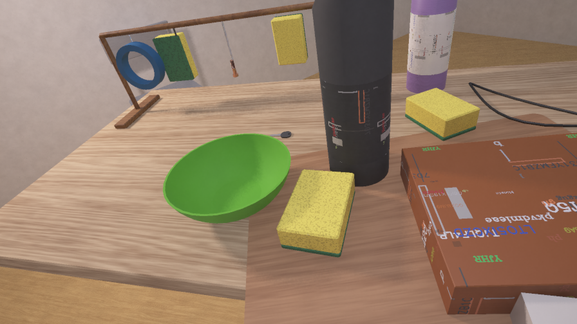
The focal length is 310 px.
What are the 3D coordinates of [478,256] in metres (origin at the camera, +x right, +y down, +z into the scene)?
(0.170, 0.084, 0.278)

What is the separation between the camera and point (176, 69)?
70.4 centimetres

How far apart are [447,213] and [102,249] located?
0.441 meters

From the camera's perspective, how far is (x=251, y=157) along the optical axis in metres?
0.506

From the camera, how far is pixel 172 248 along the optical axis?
41.0 centimetres

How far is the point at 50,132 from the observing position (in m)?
2.067

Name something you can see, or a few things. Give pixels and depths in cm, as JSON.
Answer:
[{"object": "sponge", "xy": [442, 114], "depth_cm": 48.6}]

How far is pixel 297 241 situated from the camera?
35.9 cm

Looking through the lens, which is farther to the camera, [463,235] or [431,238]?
[431,238]

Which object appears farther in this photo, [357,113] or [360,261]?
[357,113]

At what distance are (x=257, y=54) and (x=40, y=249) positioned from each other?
8.038 ft

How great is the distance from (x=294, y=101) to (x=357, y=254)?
42.7cm

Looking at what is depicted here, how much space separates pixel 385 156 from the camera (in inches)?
16.83

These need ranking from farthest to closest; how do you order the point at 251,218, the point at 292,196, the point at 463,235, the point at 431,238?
the point at 251,218 > the point at 292,196 > the point at 431,238 > the point at 463,235

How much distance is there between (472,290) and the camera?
0.261 m

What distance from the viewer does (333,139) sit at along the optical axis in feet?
1.366

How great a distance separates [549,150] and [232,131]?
0.506 metres

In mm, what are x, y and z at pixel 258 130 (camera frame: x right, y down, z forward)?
(-60, -63, 622)
